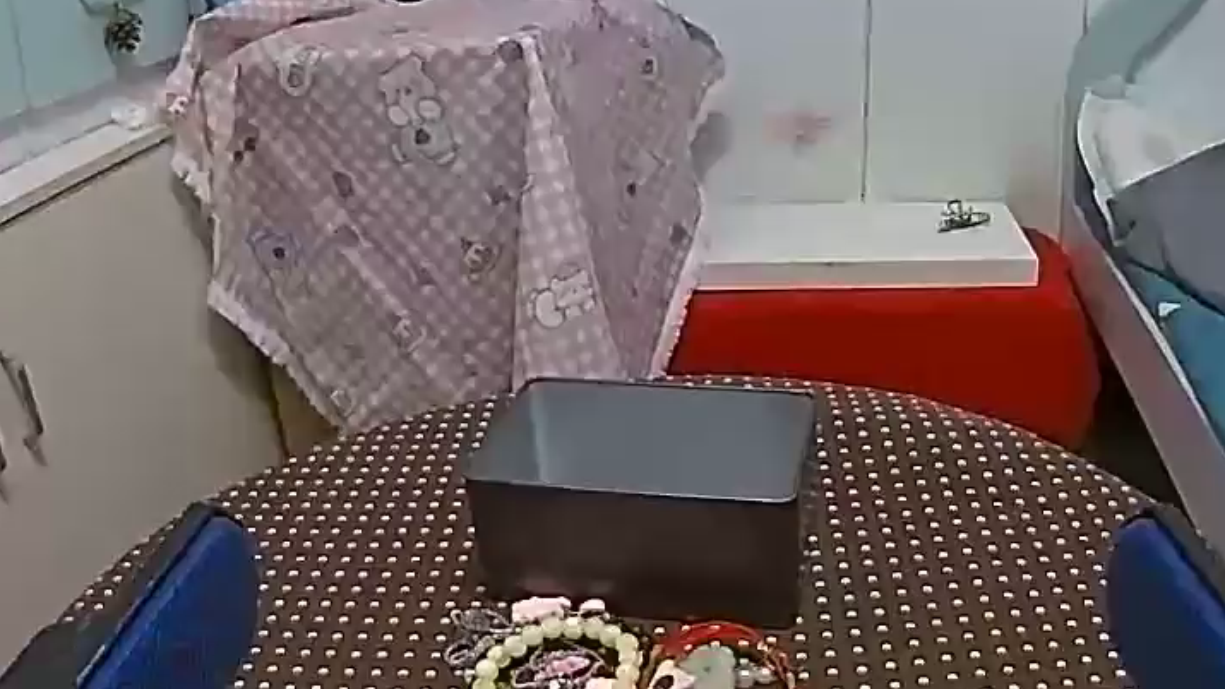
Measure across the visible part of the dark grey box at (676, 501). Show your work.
Actual size ≈ 14.1 cm
Opposite edges: (467, 485), (802, 511)
Size in pixels = √((802 - 467)² + (511 - 485)²) = 336 px
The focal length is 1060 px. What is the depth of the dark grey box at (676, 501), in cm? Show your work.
Distance = focal length · actual size / size in pixels = 1060 · 14.1 / 336 = 44.5 cm
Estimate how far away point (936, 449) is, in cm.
55.1
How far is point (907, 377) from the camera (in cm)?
165.8
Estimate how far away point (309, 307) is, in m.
1.31
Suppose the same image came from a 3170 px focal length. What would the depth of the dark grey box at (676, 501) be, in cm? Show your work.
Distance = focal length · actual size / size in pixels = 3170 · 14.1 / 336 = 133.0 cm
